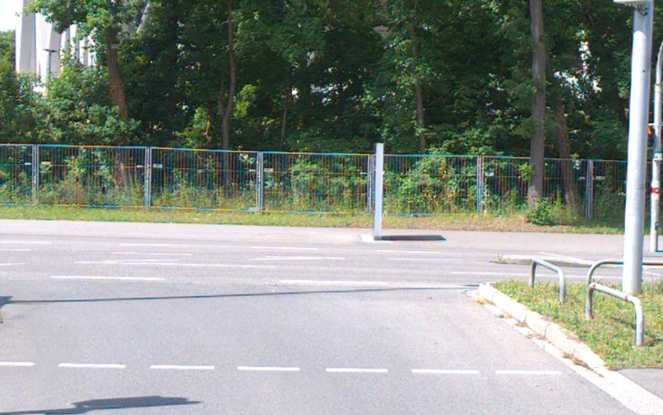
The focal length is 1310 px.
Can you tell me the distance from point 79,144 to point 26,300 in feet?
97.3

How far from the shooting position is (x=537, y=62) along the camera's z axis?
1545 inches

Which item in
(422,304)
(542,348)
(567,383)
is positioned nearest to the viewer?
(567,383)

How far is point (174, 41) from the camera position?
45614 millimetres

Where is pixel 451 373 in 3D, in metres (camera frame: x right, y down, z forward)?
(0.93, 1.22, 10.17)

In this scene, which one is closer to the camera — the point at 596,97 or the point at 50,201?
the point at 50,201

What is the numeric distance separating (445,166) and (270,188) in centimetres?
594

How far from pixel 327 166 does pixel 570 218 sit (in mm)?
8129

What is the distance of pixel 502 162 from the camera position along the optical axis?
139 ft

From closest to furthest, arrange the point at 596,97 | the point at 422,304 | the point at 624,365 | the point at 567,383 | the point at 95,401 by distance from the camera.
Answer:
the point at 95,401 → the point at 567,383 → the point at 624,365 → the point at 422,304 → the point at 596,97

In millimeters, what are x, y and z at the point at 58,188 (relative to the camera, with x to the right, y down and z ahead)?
(-8706, -607, 42047)

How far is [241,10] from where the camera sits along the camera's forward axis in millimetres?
47819

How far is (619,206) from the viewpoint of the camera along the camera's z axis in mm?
41487

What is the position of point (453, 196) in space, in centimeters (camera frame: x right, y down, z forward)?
(395, -35, 4262)

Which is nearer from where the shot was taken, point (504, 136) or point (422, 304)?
point (422, 304)

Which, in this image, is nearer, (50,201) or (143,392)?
(143,392)

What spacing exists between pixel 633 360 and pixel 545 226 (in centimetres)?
2819

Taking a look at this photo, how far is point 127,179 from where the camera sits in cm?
4341

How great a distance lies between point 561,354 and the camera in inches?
447

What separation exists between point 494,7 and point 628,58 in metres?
4.57

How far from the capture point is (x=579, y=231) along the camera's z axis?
3817 centimetres

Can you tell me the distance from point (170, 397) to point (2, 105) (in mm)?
34698

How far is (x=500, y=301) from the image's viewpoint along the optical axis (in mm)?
15154
